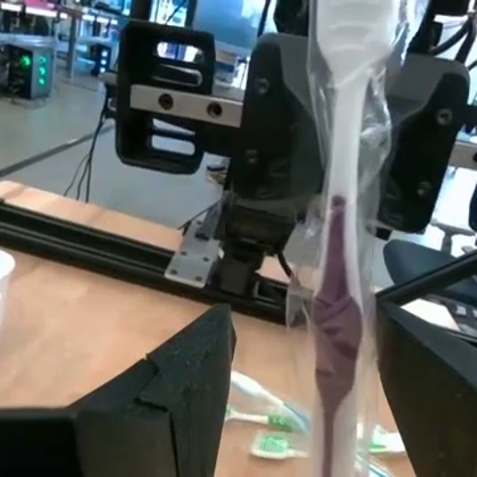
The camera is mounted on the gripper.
Question: Tell the distance of the fingers tips to the slim toothbrush at pixel (355, 21).
1. 4 centimetres
2. 7 centimetres
Answer: 2

Question: my fingertips and the purple accent at pixel (338, 313): how far apart?
1. 5 centimetres
2. 23 centimetres
3. 2 centimetres
4. 10 centimetres
Answer: 3

